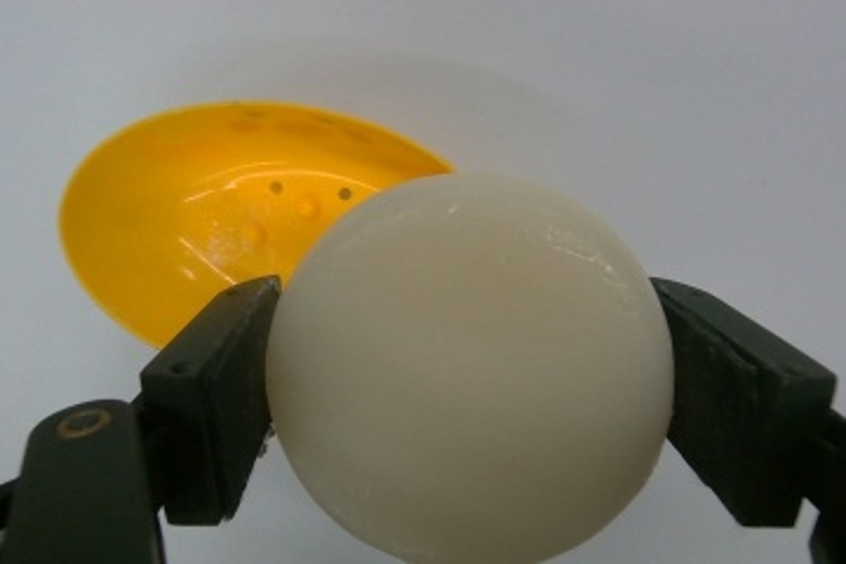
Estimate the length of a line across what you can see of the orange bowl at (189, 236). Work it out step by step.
True size: about 9.8 cm
Opposite edges: (75, 274), (360, 120)
Size in the image = sqrt((360 - 75)^2 + (274 - 120)^2) = 324 px
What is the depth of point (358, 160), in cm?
15.8
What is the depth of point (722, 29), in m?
0.167
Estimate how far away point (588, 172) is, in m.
0.178
